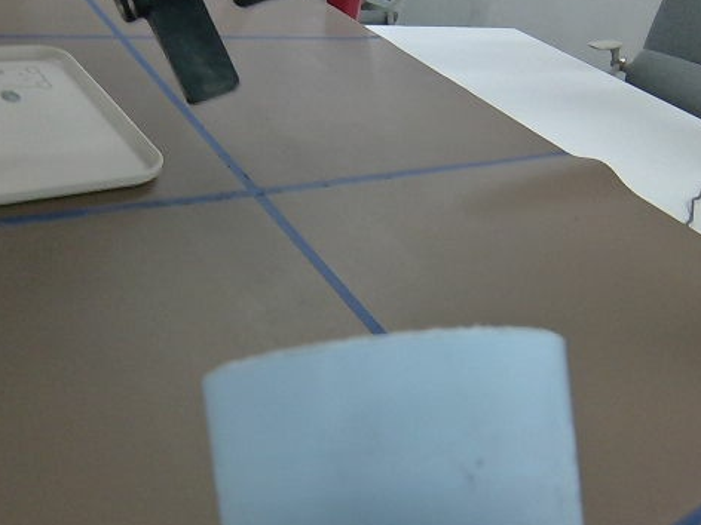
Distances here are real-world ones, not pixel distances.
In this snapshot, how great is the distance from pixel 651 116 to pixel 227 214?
1.06 meters

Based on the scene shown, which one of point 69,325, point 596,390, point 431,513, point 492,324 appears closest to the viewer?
point 431,513

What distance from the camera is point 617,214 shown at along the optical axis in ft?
2.26

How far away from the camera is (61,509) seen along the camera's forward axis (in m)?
0.32

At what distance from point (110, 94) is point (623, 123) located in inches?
36.79

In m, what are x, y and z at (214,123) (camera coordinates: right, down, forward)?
(-0.138, -0.141, 0.698)

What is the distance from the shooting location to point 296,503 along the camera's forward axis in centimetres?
9.1

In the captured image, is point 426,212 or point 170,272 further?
point 426,212

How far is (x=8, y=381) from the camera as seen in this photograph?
0.37 meters

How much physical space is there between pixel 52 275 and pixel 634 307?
43.8 cm

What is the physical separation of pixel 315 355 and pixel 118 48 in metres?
0.83

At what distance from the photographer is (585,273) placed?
0.58 meters

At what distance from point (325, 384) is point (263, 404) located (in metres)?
0.01

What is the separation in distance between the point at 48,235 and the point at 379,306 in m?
0.24

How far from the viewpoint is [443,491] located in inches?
3.44

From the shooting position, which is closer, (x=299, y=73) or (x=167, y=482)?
(x=167, y=482)

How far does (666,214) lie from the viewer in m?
0.71

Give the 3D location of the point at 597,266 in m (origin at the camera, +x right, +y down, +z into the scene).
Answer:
(0.214, 0.003, 0.596)

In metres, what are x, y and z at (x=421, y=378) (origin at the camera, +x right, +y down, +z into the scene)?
(0.009, 0.015, 0.090)

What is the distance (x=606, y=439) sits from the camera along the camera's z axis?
1.376 feet

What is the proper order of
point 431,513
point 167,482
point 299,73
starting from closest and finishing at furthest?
point 431,513
point 167,482
point 299,73

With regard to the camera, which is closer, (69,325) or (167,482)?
(167,482)

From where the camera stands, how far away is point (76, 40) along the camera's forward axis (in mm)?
823
